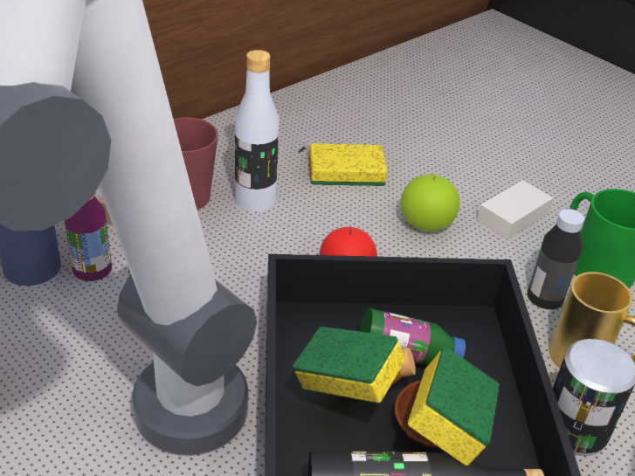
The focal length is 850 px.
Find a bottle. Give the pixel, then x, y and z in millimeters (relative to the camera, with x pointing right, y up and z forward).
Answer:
[256,139], at (-82, 132, 1135)

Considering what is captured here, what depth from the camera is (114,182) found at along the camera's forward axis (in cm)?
65.6

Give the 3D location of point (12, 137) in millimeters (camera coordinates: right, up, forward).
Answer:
(-181, 60, 502)

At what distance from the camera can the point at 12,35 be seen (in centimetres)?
50.5

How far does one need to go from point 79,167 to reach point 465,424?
0.456 metres

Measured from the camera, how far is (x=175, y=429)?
867 millimetres

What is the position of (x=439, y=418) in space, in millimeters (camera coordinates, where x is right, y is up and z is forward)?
(118, -174, 815)

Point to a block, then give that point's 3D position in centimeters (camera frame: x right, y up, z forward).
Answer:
[514, 209], at (28.1, 4.1, 120.9)

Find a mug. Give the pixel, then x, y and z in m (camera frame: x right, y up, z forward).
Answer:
[613,239], at (0.375, -0.002, 1.077)

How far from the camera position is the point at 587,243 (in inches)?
43.75

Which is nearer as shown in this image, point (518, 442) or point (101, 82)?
point (101, 82)

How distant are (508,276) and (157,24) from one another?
63.8 centimetres

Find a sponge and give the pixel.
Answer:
(347, 164)

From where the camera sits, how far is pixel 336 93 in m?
1.486

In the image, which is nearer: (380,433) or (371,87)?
(380,433)

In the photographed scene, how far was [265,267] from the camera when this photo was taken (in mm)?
1122

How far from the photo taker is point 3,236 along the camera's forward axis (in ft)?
3.340

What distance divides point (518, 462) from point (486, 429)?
106mm

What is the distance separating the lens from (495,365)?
3.309ft

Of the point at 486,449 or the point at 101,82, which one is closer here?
the point at 101,82

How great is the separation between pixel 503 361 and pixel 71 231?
547 millimetres
